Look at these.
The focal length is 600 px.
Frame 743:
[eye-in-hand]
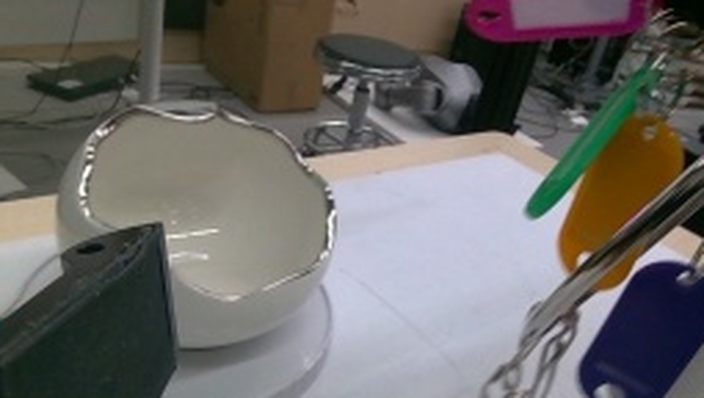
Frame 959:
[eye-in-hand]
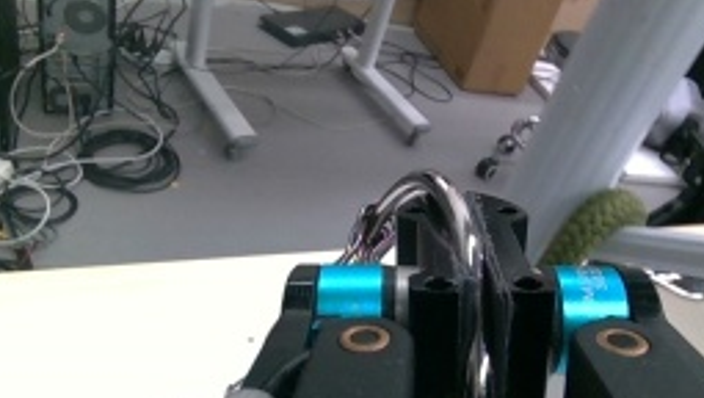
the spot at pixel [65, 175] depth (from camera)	1.358m
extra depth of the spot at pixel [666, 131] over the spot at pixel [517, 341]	2.135m
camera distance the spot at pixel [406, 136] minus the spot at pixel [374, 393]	1.796m
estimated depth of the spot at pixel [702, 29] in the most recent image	0.097m
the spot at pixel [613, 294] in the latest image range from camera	0.077m
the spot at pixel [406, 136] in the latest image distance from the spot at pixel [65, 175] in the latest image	0.950m
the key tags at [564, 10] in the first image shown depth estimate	0.153m
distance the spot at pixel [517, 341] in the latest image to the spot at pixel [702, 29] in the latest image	0.064m
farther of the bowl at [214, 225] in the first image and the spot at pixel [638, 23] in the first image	The bowl at [214, 225] in the first image
